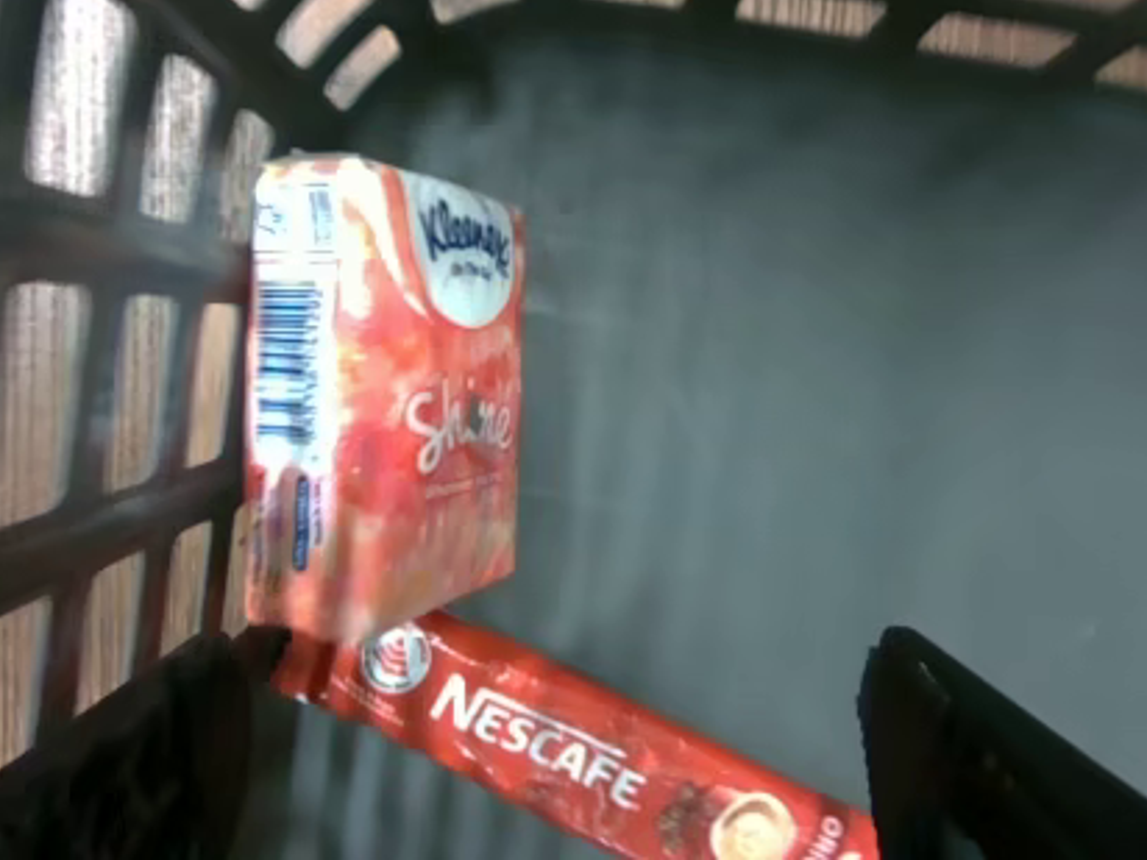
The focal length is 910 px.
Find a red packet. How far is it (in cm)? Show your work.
Location: (382, 413)
Edges: (379, 631), (388, 169)
Span in pixels = √((388 − 379)² + (631 − 169)²) = 462 px
Real span ≈ 7.1 cm
Depth = focal length × real span / span in pixels = 910 × 7.1 / 462 = 14.0 cm
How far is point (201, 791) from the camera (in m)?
0.083
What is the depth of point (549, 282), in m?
0.191
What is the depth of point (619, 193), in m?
0.191
